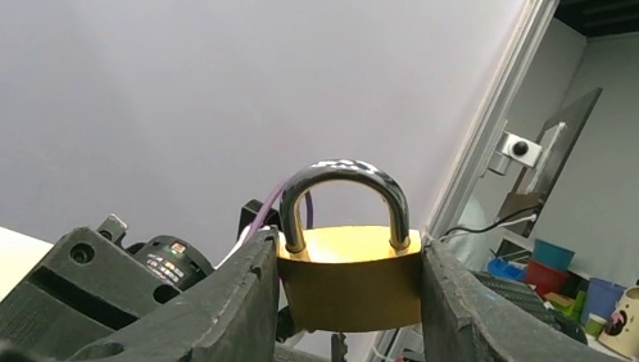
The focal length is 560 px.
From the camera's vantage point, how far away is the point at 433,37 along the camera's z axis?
845 mm

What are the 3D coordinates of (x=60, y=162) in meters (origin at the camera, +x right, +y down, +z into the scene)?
(-0.344, -0.025, 0.765)

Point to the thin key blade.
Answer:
(338,360)

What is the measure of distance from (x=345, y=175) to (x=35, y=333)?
0.391 ft

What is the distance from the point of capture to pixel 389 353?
0.882m

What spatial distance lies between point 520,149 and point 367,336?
38.6 cm

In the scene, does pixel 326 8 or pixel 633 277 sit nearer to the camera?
pixel 326 8

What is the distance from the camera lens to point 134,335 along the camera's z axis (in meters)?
0.083

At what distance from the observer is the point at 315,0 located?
0.793 m

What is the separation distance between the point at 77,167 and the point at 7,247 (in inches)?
23.59

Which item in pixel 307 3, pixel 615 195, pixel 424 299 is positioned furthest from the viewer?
pixel 615 195

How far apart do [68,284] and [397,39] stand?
0.717 metres

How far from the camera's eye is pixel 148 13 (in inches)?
29.44

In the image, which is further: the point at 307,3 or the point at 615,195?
the point at 615,195

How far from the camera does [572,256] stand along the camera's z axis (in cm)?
327.9

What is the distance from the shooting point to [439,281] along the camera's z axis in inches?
4.23

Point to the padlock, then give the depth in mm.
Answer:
[348, 283], 130 mm

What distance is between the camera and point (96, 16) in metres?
0.736

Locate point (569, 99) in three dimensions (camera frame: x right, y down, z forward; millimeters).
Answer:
(1792, -584, 3850)
